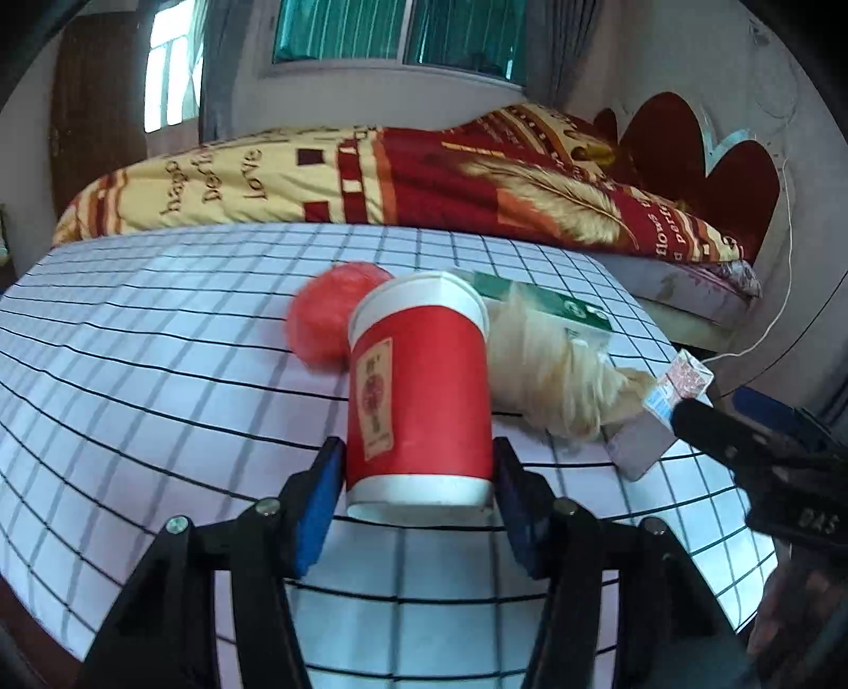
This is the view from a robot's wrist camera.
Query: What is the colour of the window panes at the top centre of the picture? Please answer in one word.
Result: Green
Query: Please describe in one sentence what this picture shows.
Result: A gripper holds an upside-down red and white cup above a white checked cloth, with several small items behind it and a bed with a red and yellow cover in the background.
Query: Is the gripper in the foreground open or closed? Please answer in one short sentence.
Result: The gripper is partly open, with its jaws closed around an object.
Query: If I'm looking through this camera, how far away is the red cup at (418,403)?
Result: 0.100 metres.
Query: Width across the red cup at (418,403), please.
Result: Roughly 0.051 metres.
